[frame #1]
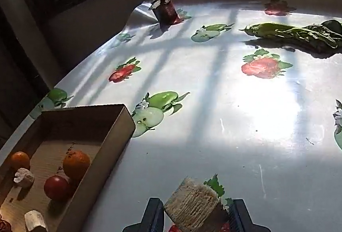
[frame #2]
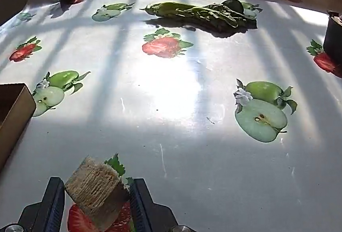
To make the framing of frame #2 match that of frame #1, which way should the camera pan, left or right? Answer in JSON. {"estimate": "left"}
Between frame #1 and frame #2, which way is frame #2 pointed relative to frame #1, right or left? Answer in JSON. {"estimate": "right"}
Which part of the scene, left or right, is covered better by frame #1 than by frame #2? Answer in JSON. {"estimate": "left"}
